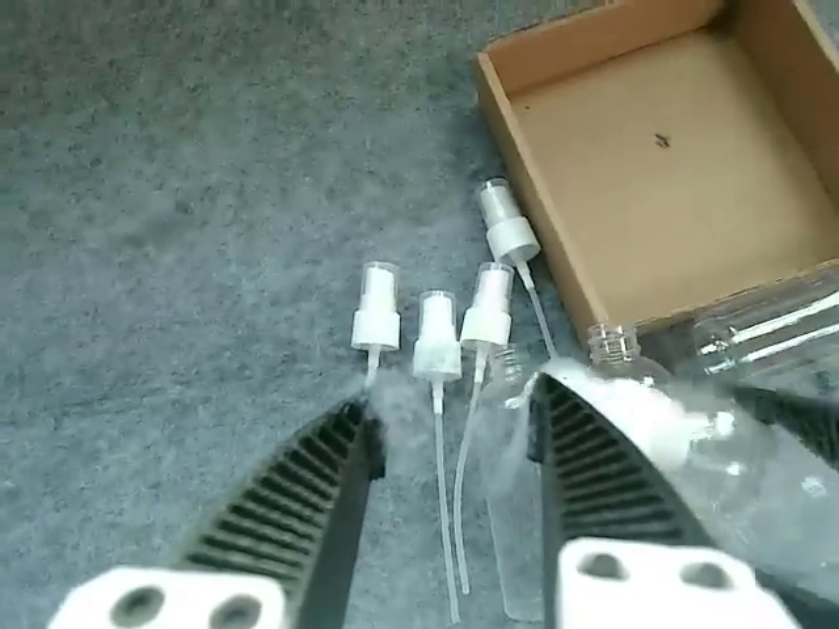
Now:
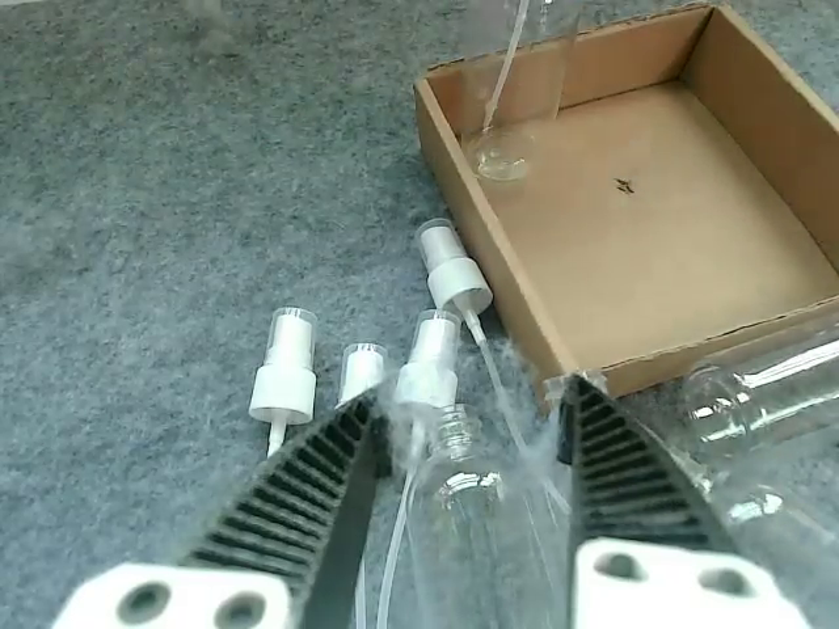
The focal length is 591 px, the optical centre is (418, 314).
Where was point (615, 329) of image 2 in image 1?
[641, 273]
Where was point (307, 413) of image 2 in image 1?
[394, 345]
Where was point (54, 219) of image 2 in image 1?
[170, 177]
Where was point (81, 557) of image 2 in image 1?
[240, 447]
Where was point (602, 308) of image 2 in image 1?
[631, 255]
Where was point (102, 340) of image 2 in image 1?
[227, 283]
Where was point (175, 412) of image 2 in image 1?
[291, 341]
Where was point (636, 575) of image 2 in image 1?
on the gripper
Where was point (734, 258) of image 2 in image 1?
[751, 208]
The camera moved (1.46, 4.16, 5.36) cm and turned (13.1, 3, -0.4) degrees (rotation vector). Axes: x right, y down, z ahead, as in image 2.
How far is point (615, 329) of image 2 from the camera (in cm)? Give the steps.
In image 1: (641, 273)
Lens distortion: small
Without the rotation = (641, 273) rotated by (-13.1, -3, 0.4) degrees = (608, 410)
Shift in y = 410 - 329 = 81 px
Pixels from centre = 410 - 314 = 96 px
Depth = (focal length * move down - pixels from centre * move ahead) / shift = (591 * 4.16 - 96 * 5.36) / 81 = (2458.56 - 514.56) / 81 = 1944 / 81 = 24.0 cm
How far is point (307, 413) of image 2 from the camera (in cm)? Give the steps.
In image 1: (394, 345)
Lens distortion: small
Without the rotation = (394, 345) rotated by (-13.1, -3, 0.4) degrees = (360, 485)
Shift in y = 485 - 413 = 72 px
Pixels from centre = 485 - 314 = 171 px
Depth = (focal length * move down - pixels from centre * move ahead) / shift = (591 * 4.16 - 171 * 5.36) / 72 = (2458.56 - 916.56) / 72 = 1542 / 72 = 21.4 cm
